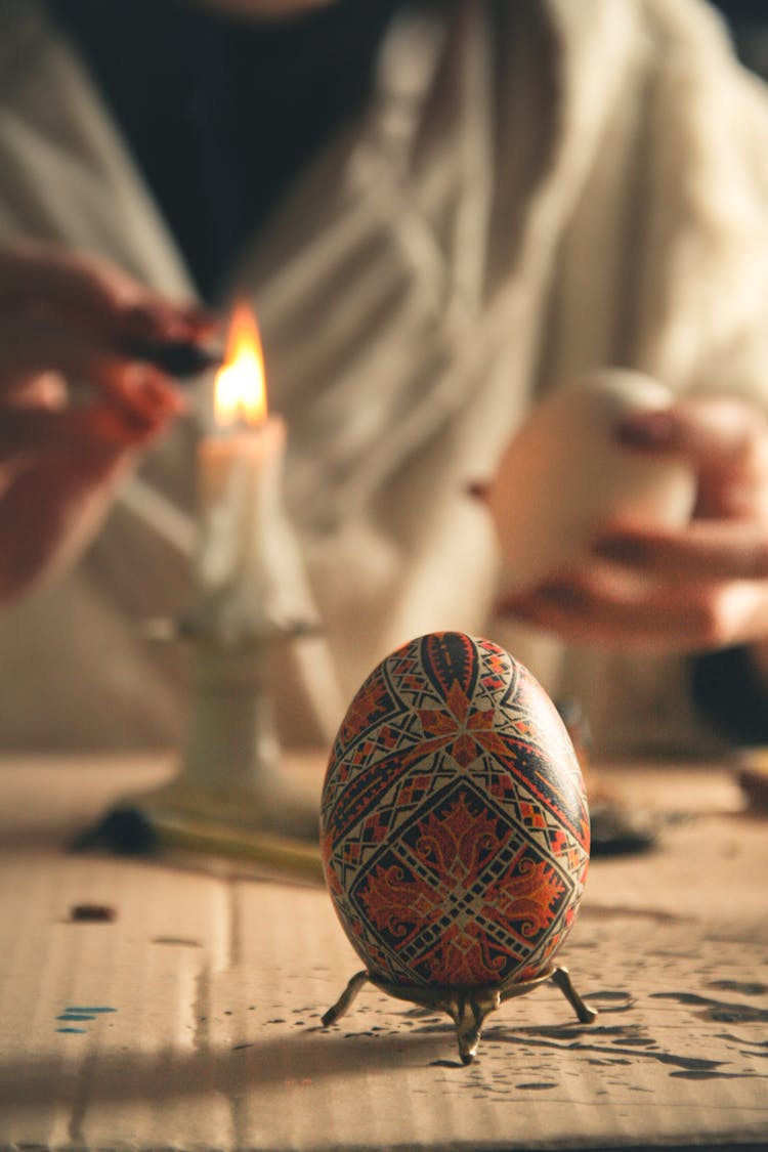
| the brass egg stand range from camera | 33.8 cm |
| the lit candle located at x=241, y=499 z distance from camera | 49.8 cm |
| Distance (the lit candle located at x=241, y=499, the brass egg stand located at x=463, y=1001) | 18.9 cm |
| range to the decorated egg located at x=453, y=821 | 33.7 cm |
